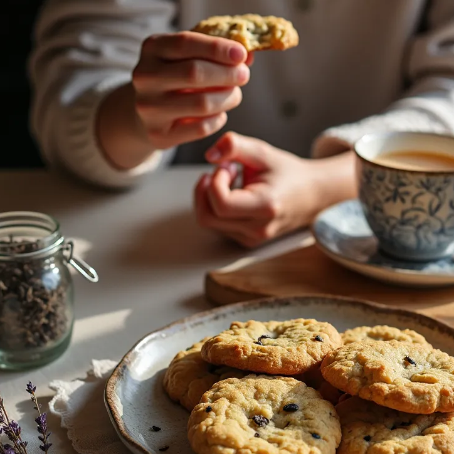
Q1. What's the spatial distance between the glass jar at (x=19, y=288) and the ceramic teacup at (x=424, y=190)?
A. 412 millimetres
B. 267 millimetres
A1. B.

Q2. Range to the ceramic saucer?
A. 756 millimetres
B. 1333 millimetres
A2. A.

